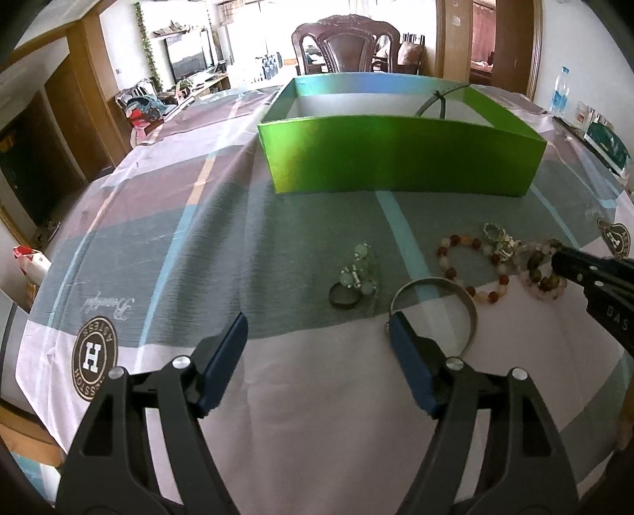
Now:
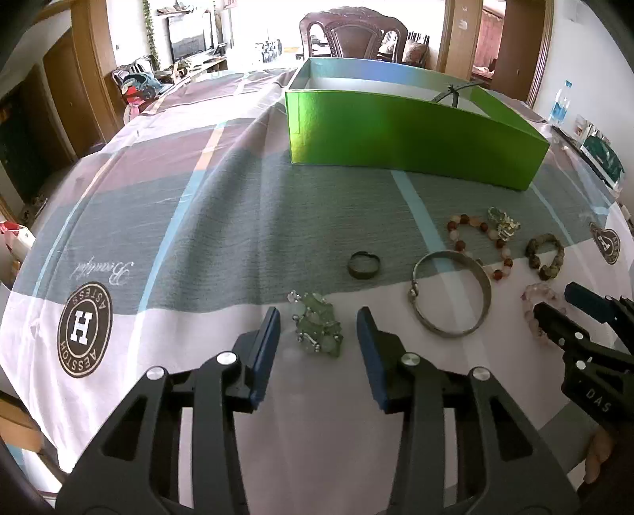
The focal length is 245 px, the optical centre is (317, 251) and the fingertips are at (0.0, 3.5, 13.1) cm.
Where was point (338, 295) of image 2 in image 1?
[314, 331]
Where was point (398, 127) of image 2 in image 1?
[381, 146]
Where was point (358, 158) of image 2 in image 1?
[341, 182]
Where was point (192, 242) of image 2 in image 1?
[181, 282]
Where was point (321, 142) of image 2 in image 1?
[302, 170]
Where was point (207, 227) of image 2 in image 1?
[194, 265]
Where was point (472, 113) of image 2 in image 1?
[460, 123]
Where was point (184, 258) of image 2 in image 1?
[175, 297]
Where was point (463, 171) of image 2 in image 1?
[454, 184]
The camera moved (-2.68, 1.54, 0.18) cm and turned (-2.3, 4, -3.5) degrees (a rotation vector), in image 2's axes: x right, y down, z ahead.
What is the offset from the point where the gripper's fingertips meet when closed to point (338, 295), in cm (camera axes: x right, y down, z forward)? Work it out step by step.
Match in image 1: (314, 331)
Lens distortion: small
With the camera's turn undone = (314, 331) rotated by (2.3, -4, 3.5) degrees = (292, 320)
Disparity in x = 292 - 338 = -46 px
Pixels from centre = 292 - 317 = -25 px
Depth = (focal length * move right - pixels from centre * move ahead) / disparity = (245 * (-2.68) - (-25) * 0.18) / (-46) = (-656.6 - (-4.5)) / (-46) = -652.1 / (-46) = 14.2 cm
Right of the camera = (x - centre x) * depth / focal length = (338 - 317) * 14.2 / 245 = 1.2 cm
Down from the camera = (y - centre y) * depth / focal length = (295 - 251) * 14.2 / 245 = 2.6 cm
Offset = (right, down, depth) - fingertips = (1.2, 2.6, 14.2) - (0.0, 3.5, 13.1) = (1.2, -0.9, 1.1) cm
Would the fingertips close on that exact spot? maybe
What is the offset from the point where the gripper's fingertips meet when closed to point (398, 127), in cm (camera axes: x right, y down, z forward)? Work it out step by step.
Match in image 1: (381, 146)
Lens distortion: too large to triangulate
Depth ≈ 17.6 cm
Right of the camera ≈ 6.7 cm
Down from the camera ≈ -10.3 cm
Offset = (right, down, depth) - fingertips = (6.7, -10.3, 17.6) - (0.0, 3.5, 13.1) = (6.7, -13.8, 4.5) cm
Would the fingertips close on that exact spot? no
